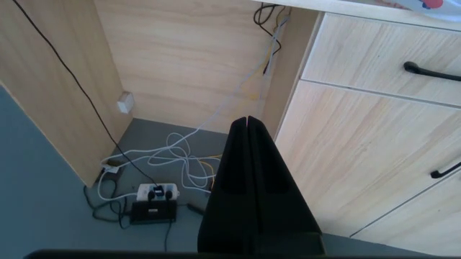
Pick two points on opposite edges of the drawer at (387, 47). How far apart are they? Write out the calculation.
True size ≈ 12.6 cm
Edges: (380, 92), (391, 22)
Size in pixels = sqrt((391 - 380)^2 + (92 - 22)^2) = 71 px
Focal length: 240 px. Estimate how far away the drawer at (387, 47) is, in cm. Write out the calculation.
Distance from the camera = focal length * true size / size in pixels = 240 * 12.6 / 71 = 42.6 cm
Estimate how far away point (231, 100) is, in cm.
115.5
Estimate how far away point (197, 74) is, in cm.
106.4
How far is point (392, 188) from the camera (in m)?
0.701
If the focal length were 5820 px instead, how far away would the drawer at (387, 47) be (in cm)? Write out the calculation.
Distance from the camera = focal length * true size / size in pixels = 5820 * 12.6 / 71 = 1032.8 cm
